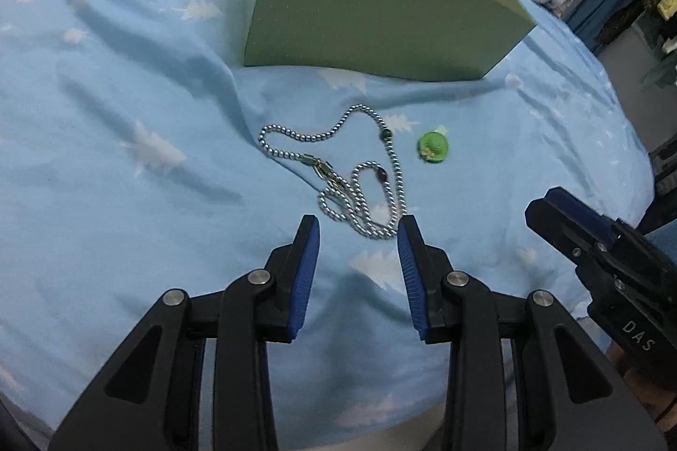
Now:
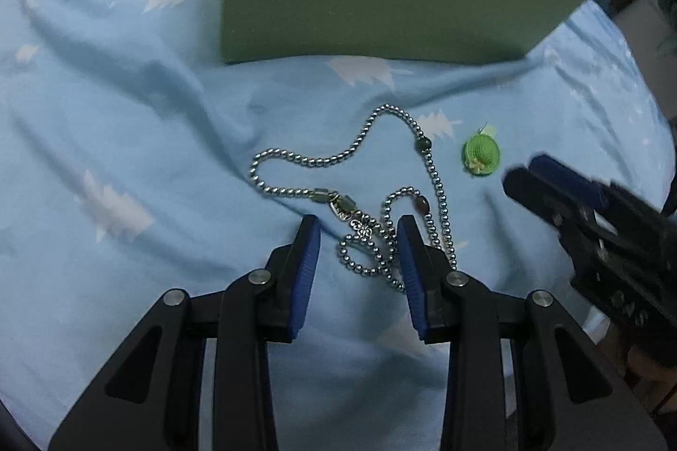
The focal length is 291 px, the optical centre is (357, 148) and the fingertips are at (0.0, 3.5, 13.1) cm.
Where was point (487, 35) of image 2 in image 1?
[448, 60]
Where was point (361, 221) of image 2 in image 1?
[336, 181]
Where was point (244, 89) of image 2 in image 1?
[256, 83]
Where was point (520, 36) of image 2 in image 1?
[477, 62]
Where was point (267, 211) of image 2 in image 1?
[269, 166]
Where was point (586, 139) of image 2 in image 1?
[542, 151]
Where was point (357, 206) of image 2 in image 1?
[334, 170]
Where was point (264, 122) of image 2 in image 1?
[270, 106]
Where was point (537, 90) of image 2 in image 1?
[495, 107]
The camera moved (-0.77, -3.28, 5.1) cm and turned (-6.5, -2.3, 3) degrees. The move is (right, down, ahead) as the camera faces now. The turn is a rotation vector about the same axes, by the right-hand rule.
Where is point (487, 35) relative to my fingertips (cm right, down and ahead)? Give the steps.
Match in image 1: (448, 60)
Lens distortion: too large to triangulate
Estimated depth ≈ 17.5 cm
Right of the camera ≈ 8.9 cm
Down from the camera ≈ -7.8 cm
From the fingertips = (right, down, depth) - fingertips = (8.9, -7.8, 17.5) - (0.0, 3.5, 13.1) = (8.9, -11.3, 4.4) cm
If I closed now, would that point be between the fingertips? no
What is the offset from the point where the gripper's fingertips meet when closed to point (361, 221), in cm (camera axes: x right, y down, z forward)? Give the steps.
Match in image 1: (336, 181)
Lens distortion: small
Without the rotation = (336, 181) rotated by (6.5, 2.3, -3) degrees = (349, 149)
Disparity in y = 149 - 221 = -72 px
Pixels from centre = 149 - 148 = 1 px
Depth = (focal length * move down - pixels from centre * move ahead) / disparity = (291 * (-3.28) - 1 * 5.1) / (-72) = (-954.48 - 5.1) / (-72) = -959.58 / (-72) = 13.3 cm
Right of the camera = (x - centre x) * depth / focal length = (361 - 357) * 13.3 / 291 = 0.2 cm
Down from the camera = (y - centre y) * depth / focal length = (221 - 148) * 13.3 / 291 = 3.3 cm
From the fingertips = (right, down, depth) - fingertips = (0.2, 3.3, 13.3) - (0.0, 3.5, 13.1) = (0.2, -0.2, 0.2) cm
If I closed now, would that point be between the fingertips? yes
